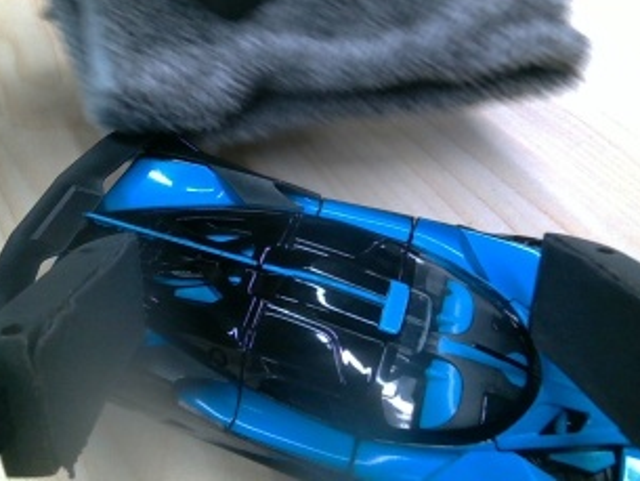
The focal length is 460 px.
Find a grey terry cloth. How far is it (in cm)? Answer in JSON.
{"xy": [353, 45], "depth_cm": 12.8}
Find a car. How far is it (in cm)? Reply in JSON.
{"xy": [340, 358], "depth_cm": 8.9}
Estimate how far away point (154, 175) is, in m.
0.121
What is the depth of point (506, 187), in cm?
15.0
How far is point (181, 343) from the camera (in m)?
0.095
